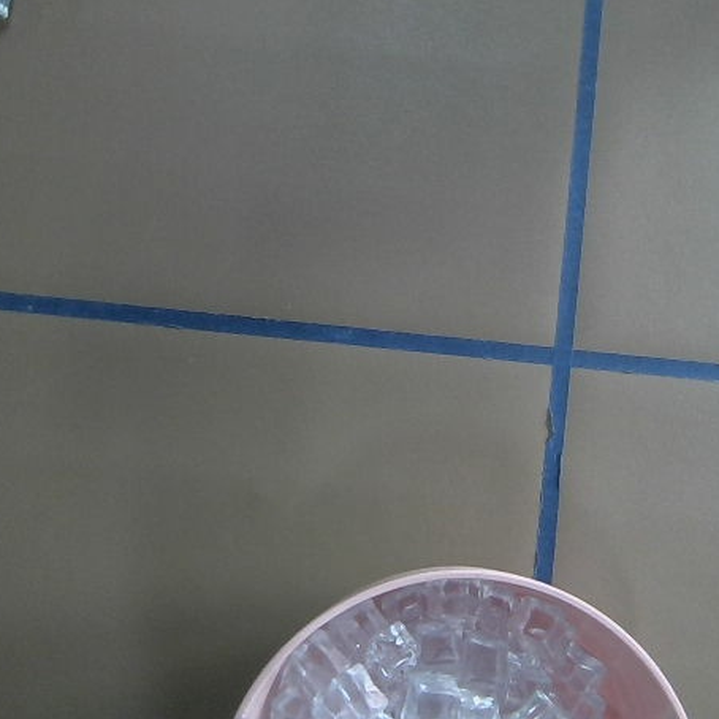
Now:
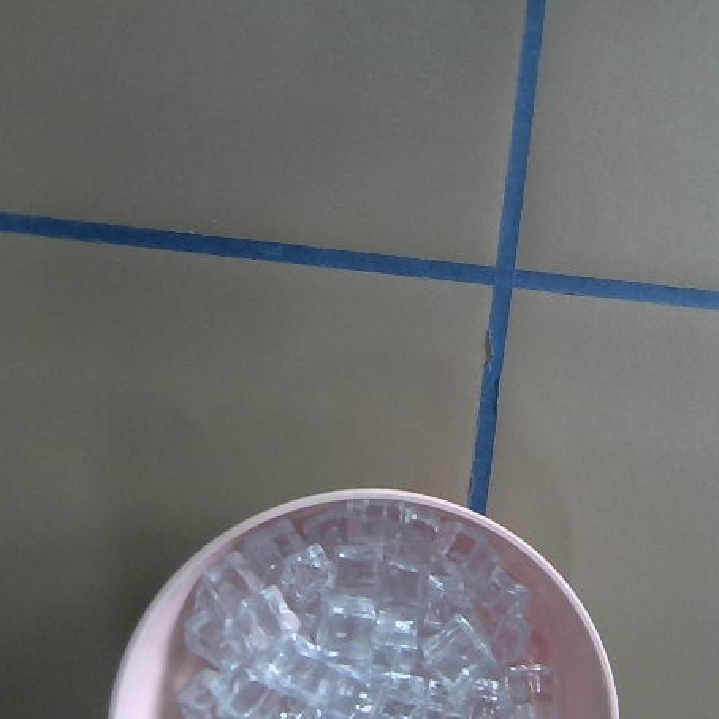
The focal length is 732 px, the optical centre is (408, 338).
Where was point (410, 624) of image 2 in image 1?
[491, 701]
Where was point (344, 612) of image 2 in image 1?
[429, 689]
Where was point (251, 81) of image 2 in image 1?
[322, 177]
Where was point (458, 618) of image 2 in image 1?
[540, 694]
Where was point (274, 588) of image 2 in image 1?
[360, 666]
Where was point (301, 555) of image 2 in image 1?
[384, 632]
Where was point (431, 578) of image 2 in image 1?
[510, 654]
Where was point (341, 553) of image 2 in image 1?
[422, 631]
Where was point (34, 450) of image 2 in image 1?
[111, 530]
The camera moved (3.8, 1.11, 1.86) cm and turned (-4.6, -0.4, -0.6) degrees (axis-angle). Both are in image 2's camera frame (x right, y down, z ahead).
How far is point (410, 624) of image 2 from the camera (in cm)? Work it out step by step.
Match in image 1: (491, 701)
Lens distortion: small
Without the rotation = (491, 701) rotated by (4.6, 0.4, 0.6) degrees = (490, 632)
Disparity in x = 490 - 410 = 80 px
Pixels from centre = 490 - 408 = 82 px
Depth = (focal length * move right - pixels from centre * move ahead) / disparity = (732 * 3.8 - 82 * 1.86) / 80 = (2781.6 - 152.52) / 80 = 2629.08 / 80 = 32.9 cm
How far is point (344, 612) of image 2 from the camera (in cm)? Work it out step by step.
Match in image 1: (429, 689)
Lens distortion: small
Without the rotation = (429, 689) rotated by (4.6, 0.4, 0.6) degrees = (430, 620)
Disparity in x = 430 - 344 = 86 px
Pixels from centre = 430 - 408 = 22 px
Depth = (focal length * move right - pixels from centre * move ahead) / disparity = (732 * 3.8 - 22 * 1.86) / 86 = (2781.6 - 40.92) / 86 = 2740.68 / 86 = 31.9 cm
